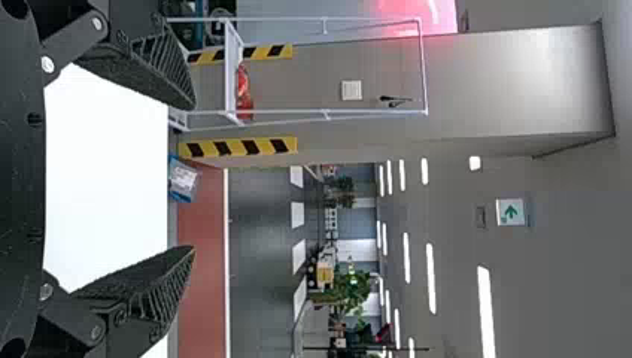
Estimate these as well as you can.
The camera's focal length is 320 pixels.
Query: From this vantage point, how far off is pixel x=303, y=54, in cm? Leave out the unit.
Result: 212.3
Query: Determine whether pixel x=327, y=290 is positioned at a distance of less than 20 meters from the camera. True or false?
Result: true
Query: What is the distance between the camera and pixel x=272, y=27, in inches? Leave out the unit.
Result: 83.7
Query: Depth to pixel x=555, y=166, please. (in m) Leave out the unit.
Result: 2.430
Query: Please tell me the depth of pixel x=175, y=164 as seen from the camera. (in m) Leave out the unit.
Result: 1.953
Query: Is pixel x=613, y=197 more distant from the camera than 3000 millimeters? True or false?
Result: false
